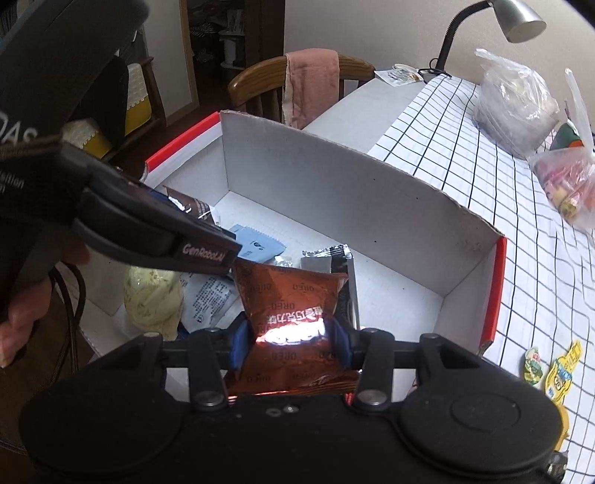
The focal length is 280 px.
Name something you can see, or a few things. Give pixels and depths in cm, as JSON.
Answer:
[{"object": "orange Oreo pouch", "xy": [294, 298], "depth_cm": 13.4}]

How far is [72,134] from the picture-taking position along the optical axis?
102.1 centimetres

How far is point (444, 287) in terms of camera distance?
0.788 ft

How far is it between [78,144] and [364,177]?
5.228 ft

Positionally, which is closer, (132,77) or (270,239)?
(270,239)

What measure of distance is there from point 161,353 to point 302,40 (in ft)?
3.85

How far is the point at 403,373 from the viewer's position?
205 mm

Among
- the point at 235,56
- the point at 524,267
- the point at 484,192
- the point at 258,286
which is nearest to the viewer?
the point at 258,286

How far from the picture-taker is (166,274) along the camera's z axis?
0.19 m

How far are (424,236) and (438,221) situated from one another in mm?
22

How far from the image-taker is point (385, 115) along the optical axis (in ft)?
1.49

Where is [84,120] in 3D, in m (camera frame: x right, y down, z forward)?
(-1.119, -0.712, 1.038)

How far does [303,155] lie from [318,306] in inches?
5.81

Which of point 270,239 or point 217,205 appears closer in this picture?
point 270,239

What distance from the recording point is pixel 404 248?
0.24 m

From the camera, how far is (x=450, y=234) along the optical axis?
0.20m

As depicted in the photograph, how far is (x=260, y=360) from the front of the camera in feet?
0.39

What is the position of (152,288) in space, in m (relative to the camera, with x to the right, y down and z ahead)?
(-0.097, 0.025, 0.173)
